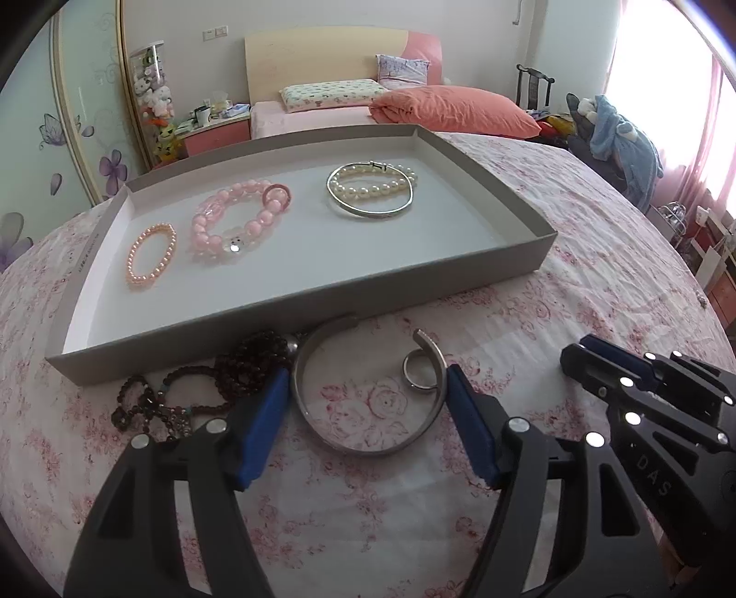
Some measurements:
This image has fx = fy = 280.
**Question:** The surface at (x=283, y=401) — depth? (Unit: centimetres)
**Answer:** 10.5

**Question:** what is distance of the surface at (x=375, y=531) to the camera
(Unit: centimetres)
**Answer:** 8.4

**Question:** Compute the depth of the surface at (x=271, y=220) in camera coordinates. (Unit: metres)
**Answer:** 0.185

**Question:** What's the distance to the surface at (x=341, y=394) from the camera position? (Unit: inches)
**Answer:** 4.8

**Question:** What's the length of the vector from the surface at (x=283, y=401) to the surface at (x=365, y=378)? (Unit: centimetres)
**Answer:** 4.0

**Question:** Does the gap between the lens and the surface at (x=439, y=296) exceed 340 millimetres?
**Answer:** No

